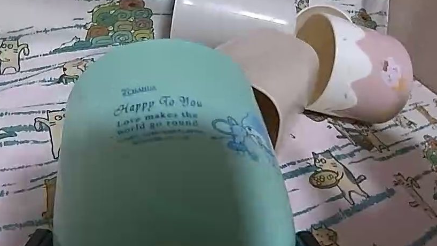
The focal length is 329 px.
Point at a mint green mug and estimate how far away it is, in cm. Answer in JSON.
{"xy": [173, 184], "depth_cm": 8.5}
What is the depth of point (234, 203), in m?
0.085
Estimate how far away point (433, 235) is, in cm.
17.1
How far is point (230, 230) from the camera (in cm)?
8.1
